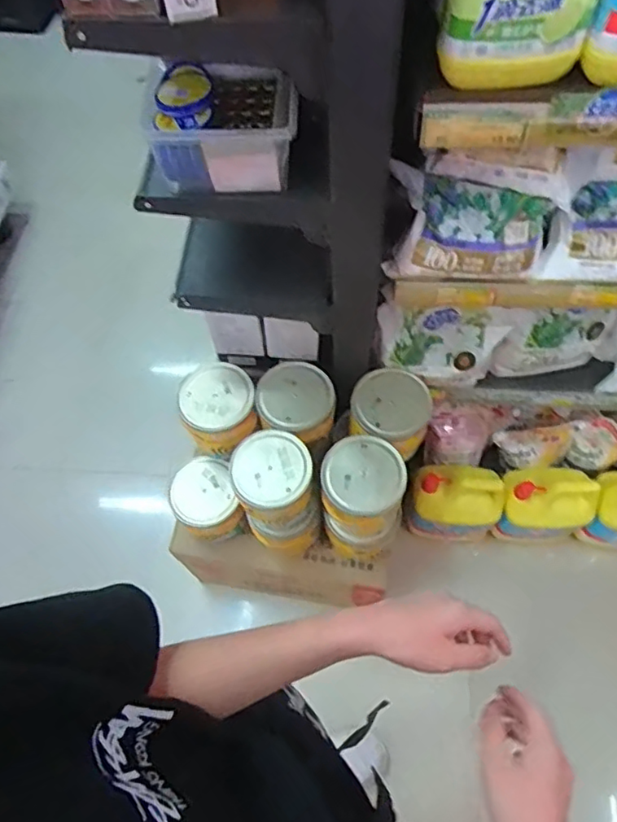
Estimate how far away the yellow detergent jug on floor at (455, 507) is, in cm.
139.3
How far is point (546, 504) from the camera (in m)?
1.302
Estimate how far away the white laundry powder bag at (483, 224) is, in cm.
84.0
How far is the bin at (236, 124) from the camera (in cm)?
76.4
